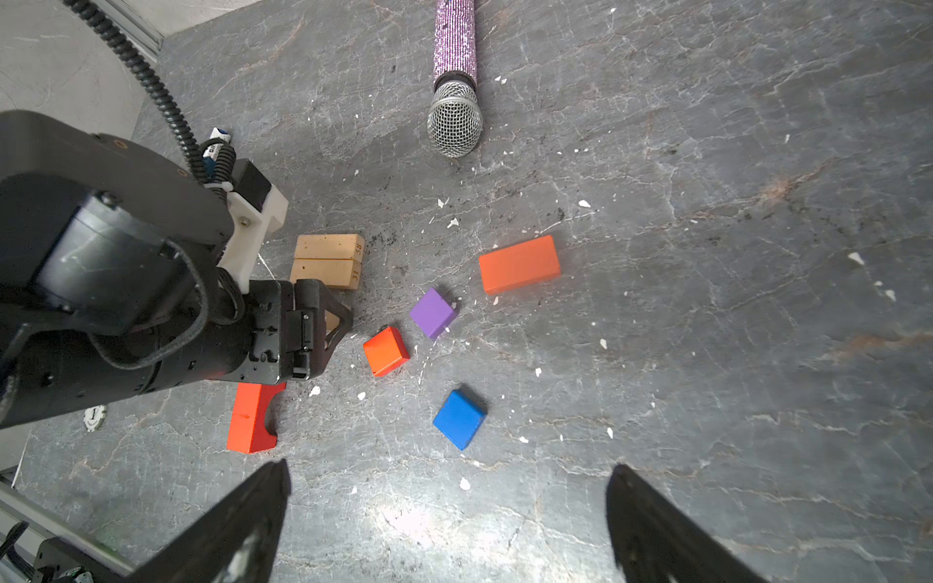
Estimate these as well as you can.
[request] Is the orange block at (526,264) wider than a width of 5 cm? Answer in JSON.
[reply] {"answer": false}
[request] Is the measured width of the purple cube at (432,314) below 1 cm? Answer in JSON.
[reply] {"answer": false}
[request] If the microphone were slid to the purple cube at (432,314), which way would it move in the image, down or up? Answer in JSON.
[reply] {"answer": "down"}
[request] Relative to the photo, should the microphone be pushed down or up so it arrives at the orange block at (526,264)? Answer in JSON.
[reply] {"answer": "down"}
